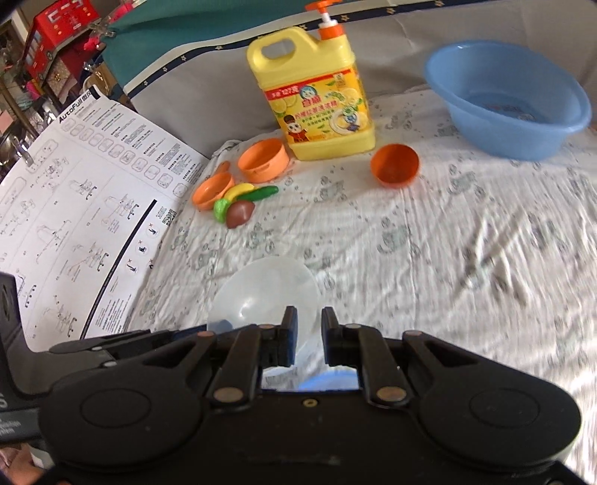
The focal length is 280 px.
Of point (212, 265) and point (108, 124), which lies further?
point (108, 124)

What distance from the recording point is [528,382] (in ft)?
0.156

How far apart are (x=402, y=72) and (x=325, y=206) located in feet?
1.028

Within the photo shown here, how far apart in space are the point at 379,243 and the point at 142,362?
0.950 feet

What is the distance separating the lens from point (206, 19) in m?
0.422

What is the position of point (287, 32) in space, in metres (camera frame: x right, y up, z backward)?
(-0.029, 0.293, -0.298)

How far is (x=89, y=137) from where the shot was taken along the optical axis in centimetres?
51.3

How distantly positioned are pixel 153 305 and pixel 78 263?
0.215m

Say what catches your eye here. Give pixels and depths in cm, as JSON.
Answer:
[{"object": "printed sheet", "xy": [75, 209], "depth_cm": 44.7}]

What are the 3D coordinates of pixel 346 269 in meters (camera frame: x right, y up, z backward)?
(0.044, -0.027, -0.317)

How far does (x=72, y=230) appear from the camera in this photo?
43.2cm

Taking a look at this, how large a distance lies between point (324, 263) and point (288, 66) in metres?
0.275

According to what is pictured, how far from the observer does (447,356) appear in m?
0.073

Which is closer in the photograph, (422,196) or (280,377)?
(280,377)

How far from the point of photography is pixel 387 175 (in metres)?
0.365

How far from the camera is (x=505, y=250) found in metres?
0.250

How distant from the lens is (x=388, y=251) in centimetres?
31.2

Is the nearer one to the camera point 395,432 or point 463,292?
point 395,432
